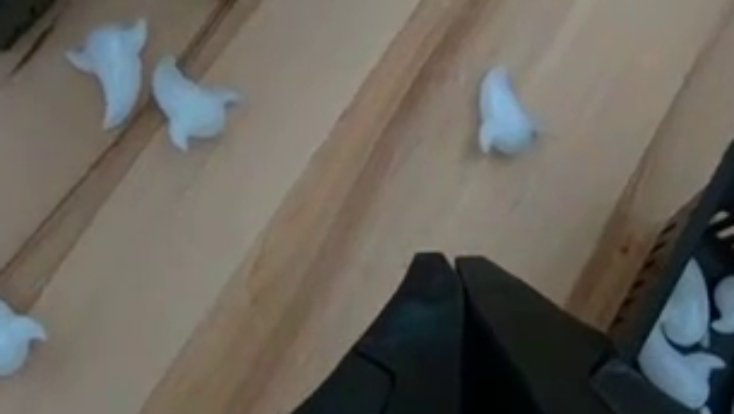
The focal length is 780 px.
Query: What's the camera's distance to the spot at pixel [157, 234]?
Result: 23.9 cm from the camera.
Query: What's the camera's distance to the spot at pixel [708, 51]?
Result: 27.0 cm from the camera.
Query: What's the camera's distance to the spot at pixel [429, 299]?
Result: 9.0 cm from the camera.
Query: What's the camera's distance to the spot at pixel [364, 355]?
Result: 7.6 cm from the camera.
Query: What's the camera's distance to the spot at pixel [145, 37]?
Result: 24.8 cm from the camera.
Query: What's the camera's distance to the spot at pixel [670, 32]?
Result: 26.9 cm from the camera.
